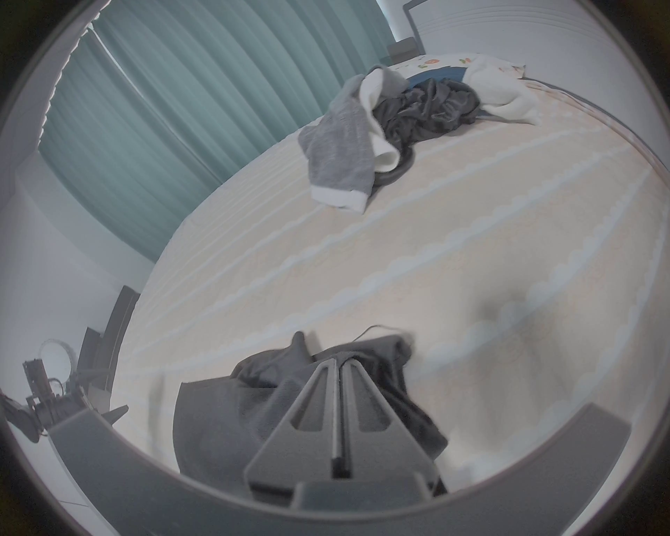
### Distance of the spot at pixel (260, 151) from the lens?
about 121.1 centimeters

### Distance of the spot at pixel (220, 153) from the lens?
about 114.3 centimeters

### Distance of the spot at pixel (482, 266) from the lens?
about 11.7 centimeters

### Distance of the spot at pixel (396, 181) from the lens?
about 21.5 centimeters

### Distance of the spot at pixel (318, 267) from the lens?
about 19.4 centimeters

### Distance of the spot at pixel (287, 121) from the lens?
about 107.3 centimeters

